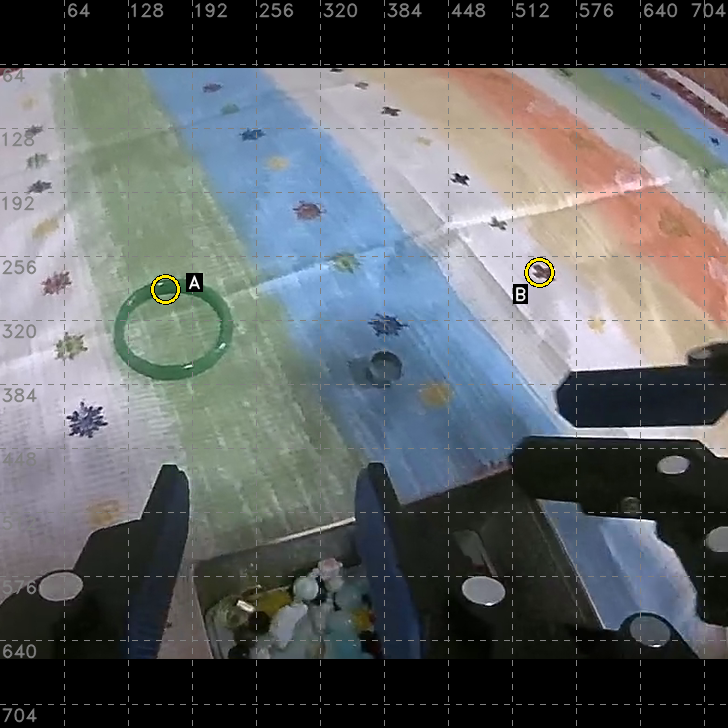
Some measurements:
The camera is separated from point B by 41.6 centimetres.
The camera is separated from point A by 35.5 centimetres.
